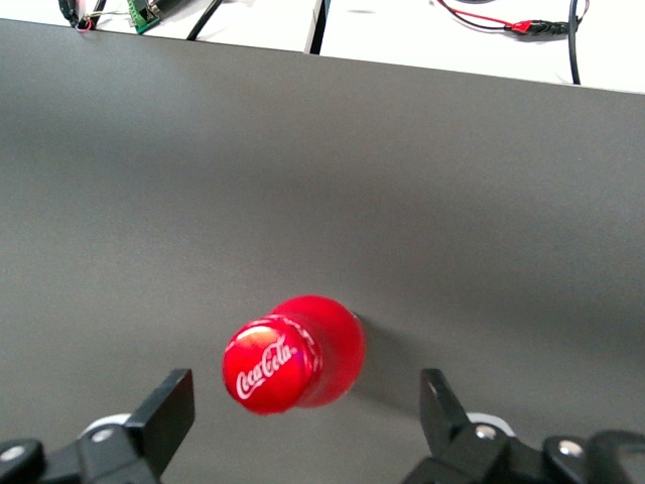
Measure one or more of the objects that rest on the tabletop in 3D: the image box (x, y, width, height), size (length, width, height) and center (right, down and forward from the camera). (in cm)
- red Coca-Cola bottle: [223, 295, 143, 119], [4.4, 4.0, 18.3], [0.0, 5.1, 19.8] cm

